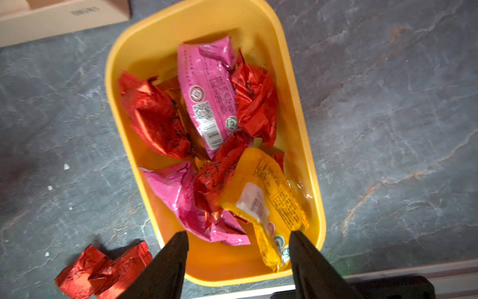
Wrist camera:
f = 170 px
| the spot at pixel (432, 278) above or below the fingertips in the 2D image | Below. |
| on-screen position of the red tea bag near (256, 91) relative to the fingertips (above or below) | Above. |
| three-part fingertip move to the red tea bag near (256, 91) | Right 0.7 inches, up 2.4 inches, forward 4.0 inches. |
